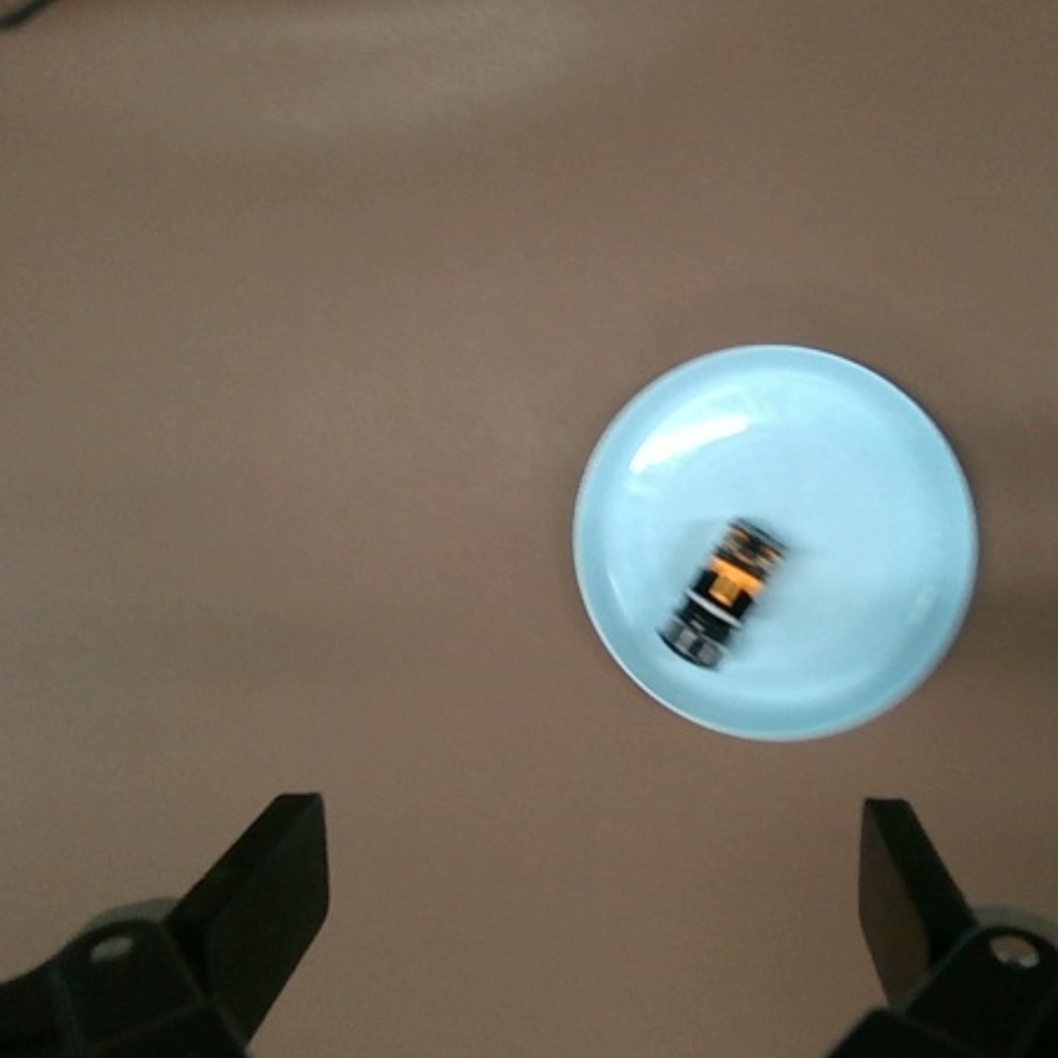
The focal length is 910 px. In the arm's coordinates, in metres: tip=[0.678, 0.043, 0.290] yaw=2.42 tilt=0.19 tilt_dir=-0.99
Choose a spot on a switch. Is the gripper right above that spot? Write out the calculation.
Switch: pixel (723, 589)
Spot straight below the gripper: (728, 619)
Gap right in the picture ≈ -0.003 m
Gap up in the picture ≈ 0.014 m
Picture right, in the arm's axes = (cos(yaw), sin(yaw)) = (cos(2.42), sin(2.42)) = (-0.751, 0.661)
Picture up, in the arm's axes = (-sin(yaw), cos(yaw)) = (-0.661, -0.751)
Move = gap right × picture right + gap up × picture up = -0.003 × (-0.751, 0.661) + 0.014 × (-0.661, -0.751) = (-0.007, -0.012) m
Goal = tip + move = (0.678, 0.043) + (-0.007, -0.012) = (0.671, 0.031) m
Distance to move = √((-0.007)² + (-0.012)²) = 0.014 m
Lined up (within 0.02 m)? 0.014 < 0.02, so yes
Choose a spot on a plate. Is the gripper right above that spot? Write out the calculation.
Plate: pixel (866, 472)
Spot straight below the gripper: (728, 619)
Gap right in the picture ≈ 0.063 m
Gap up in the picture ≈ 0.066 m
Picture right, in the arm's axes = (cos(yaw), sin(yaw)) = (cos(2.42), sin(2.42)) = (-0.751, 0.661)
Picture up, in the arm's axes = (-sin(yaw), cos(yaw)) = (-0.661, -0.751)
Move = gap right × picture right + gap up × picture up = 0.063 × (-0.751, 0.661) + 0.066 × (-0.661, -0.751) = (-0.091, -0.008) m
Goal = tip + move = (0.678, 0.043) + (-0.091, -0.008) = (0.587, 0.035) m
Distance to move = √((-0.091)² + (-0.008)²) = 0.091 m
Lined up (within 0.02 m)? 0.091 ≥ 0.02, so no
